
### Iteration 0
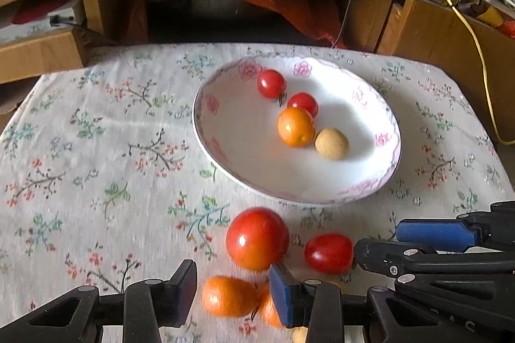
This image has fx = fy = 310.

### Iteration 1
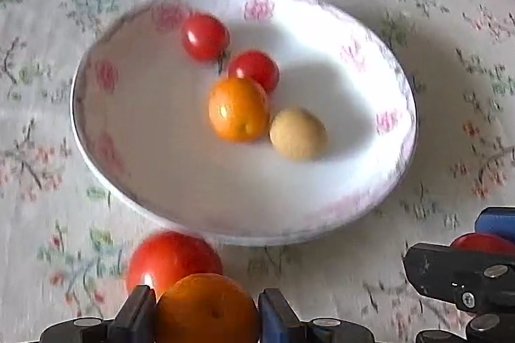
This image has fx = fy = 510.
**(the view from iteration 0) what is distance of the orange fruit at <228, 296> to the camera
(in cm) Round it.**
Approximately 18 cm.

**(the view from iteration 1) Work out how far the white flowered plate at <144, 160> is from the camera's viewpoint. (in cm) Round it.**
About 26 cm from the camera.

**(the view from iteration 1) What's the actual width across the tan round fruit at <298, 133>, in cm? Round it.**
Roughly 3 cm.

